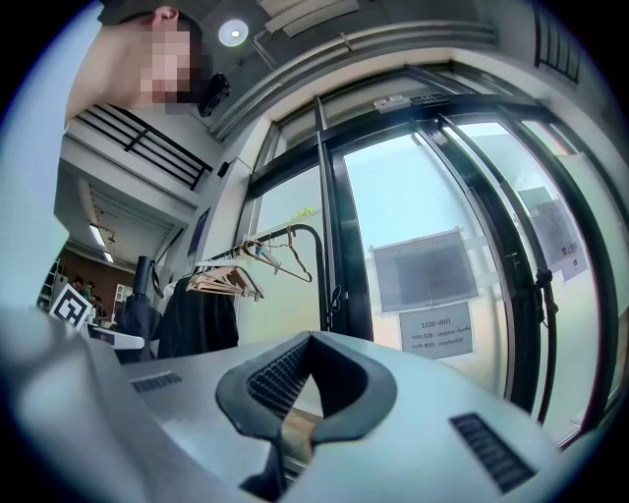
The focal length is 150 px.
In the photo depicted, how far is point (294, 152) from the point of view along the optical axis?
121.6cm

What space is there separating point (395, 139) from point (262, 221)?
129.4cm

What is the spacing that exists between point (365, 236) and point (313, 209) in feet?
1.553

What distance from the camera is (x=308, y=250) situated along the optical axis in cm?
90.3

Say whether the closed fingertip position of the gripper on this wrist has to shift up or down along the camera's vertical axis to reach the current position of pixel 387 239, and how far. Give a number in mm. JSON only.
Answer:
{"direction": "up", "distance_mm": 124}

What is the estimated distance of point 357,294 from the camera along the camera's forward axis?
64.2 cm

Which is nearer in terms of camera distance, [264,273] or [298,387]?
[298,387]

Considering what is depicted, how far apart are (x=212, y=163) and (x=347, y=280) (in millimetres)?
3190

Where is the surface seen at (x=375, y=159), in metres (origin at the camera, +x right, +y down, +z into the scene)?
(0.411, -0.635, 0.856)

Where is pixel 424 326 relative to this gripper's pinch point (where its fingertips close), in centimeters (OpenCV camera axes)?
(43.4, 23.1, 36.2)

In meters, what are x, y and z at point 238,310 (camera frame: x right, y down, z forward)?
(-0.589, 0.439, 1.031)

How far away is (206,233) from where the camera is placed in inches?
40.17

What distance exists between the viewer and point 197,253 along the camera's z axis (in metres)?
1.002

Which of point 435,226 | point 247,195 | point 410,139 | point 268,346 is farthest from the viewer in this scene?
point 247,195

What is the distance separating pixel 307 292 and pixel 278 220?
688 millimetres

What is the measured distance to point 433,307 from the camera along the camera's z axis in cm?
47.3

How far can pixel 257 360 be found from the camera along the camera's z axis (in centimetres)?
6.6

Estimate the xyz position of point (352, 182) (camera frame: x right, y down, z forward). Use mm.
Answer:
(242, -463, 884)

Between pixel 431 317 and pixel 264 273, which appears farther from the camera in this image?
pixel 264 273

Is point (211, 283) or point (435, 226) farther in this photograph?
point (435, 226)

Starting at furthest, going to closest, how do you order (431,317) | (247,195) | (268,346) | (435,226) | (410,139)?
(247,195)
(410,139)
(435,226)
(431,317)
(268,346)

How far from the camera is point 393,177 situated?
29.46 inches

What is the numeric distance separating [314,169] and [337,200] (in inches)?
22.28

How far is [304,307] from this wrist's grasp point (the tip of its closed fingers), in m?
0.711

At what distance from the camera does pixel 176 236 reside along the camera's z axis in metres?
1.916

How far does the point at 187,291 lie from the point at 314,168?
1297 mm

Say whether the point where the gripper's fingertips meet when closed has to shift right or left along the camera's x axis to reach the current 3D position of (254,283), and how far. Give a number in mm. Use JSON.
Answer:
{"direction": "left", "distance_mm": 285}
